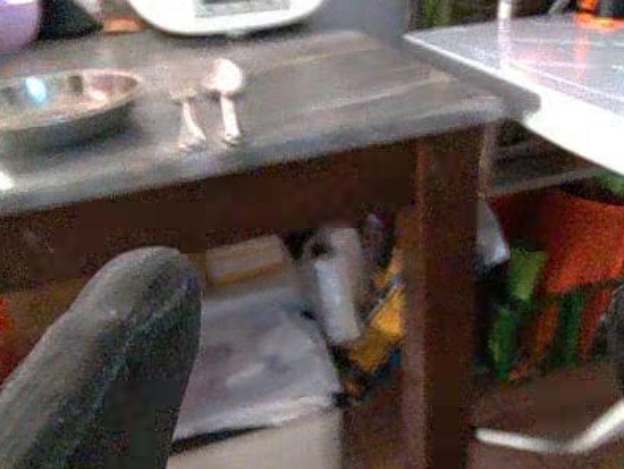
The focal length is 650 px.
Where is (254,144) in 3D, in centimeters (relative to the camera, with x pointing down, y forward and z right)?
(-6.8, 48.9, -4.3)

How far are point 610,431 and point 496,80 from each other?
0.52m

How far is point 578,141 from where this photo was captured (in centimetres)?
50.7

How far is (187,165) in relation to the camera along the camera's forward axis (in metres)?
0.47

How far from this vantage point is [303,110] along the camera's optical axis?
0.55 m

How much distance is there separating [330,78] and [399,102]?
4.40 inches

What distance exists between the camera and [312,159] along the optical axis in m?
0.50

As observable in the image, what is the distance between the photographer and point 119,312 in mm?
78

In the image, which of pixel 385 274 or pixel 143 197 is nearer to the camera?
pixel 143 197

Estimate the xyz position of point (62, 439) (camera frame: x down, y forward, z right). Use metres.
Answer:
(0.019, 0.062, -0.024)

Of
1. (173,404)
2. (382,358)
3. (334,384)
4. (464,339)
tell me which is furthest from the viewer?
(382,358)

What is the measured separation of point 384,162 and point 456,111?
0.07m

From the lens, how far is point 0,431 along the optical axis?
6.2 cm

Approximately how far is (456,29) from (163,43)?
1.248 ft

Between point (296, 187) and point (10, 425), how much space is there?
447 millimetres

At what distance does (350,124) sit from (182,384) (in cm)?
42.7

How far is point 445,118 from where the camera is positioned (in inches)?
20.14

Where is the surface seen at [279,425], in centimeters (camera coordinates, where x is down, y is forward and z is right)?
(27.2, 91.2, -4.6)

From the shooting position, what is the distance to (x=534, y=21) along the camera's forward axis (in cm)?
81.1

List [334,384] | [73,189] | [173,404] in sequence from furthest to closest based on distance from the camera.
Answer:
[334,384] > [73,189] > [173,404]

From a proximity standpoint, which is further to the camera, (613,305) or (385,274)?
(385,274)

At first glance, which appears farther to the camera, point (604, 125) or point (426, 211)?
point (426, 211)

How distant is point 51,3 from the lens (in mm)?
925
